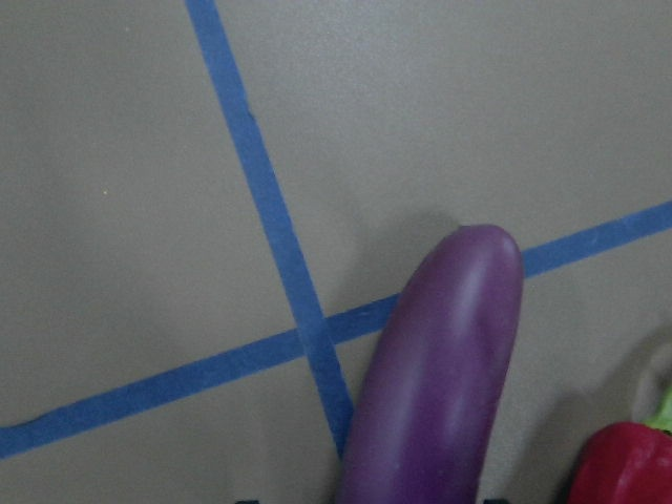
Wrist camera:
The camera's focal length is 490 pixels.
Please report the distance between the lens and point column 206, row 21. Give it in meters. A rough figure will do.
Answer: 0.17m
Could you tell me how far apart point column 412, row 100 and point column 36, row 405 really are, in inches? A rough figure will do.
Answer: 6in
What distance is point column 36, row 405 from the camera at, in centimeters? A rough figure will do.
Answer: 15cm
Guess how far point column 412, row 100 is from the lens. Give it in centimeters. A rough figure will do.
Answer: 18cm
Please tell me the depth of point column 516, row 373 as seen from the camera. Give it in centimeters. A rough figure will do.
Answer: 17cm
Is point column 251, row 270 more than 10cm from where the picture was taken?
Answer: yes
